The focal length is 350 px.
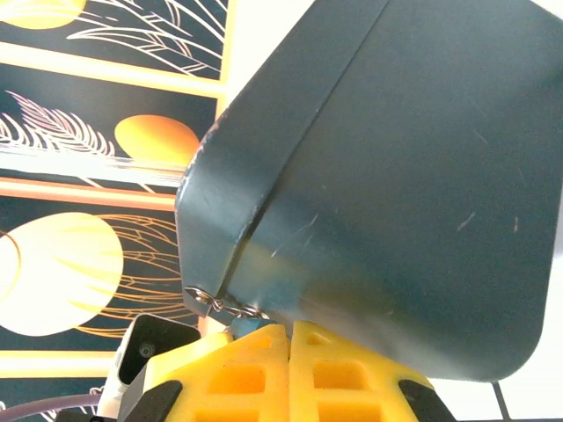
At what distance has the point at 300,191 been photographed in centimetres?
7.4

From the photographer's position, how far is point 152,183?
2.675 ft

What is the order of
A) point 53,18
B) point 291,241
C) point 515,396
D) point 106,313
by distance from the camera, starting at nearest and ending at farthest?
point 291,241
point 515,396
point 53,18
point 106,313

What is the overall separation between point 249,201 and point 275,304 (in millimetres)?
39

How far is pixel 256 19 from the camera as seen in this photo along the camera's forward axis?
1.742ft

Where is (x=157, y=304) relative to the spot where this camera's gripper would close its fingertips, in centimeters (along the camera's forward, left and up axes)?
(59.5, 24.7, -14.4)

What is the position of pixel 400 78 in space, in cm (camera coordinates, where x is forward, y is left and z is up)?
(8.7, -3.0, 3.4)

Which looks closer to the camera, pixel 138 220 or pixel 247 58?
pixel 247 58

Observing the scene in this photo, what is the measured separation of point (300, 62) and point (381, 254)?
5.0cm

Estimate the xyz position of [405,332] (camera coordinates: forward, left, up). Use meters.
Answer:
(0.079, -0.028, -0.027)

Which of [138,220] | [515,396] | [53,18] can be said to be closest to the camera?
[515,396]

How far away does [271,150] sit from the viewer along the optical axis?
0.075m

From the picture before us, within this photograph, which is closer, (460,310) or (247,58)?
(460,310)

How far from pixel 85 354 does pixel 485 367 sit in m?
0.700

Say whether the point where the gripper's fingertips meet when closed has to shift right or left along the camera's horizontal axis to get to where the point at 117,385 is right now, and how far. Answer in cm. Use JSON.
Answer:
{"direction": "left", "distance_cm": 8.7}

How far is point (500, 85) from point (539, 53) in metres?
0.021

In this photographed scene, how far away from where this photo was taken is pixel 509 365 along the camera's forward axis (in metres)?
0.080

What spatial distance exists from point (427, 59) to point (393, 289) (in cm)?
6.1

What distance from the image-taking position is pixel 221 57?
0.588m

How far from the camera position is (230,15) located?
0.527 meters

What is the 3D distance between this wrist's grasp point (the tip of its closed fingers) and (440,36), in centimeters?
9.4

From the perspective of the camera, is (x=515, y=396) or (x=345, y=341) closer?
(x=345, y=341)

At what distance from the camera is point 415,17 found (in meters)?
0.096

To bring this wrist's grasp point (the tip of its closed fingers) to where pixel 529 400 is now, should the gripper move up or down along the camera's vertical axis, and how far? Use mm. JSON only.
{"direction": "down", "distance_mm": 32}

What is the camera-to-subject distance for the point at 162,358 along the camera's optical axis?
12.8cm

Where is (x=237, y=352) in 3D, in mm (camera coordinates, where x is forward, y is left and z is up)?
(74, 9, -29)

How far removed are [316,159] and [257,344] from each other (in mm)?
44
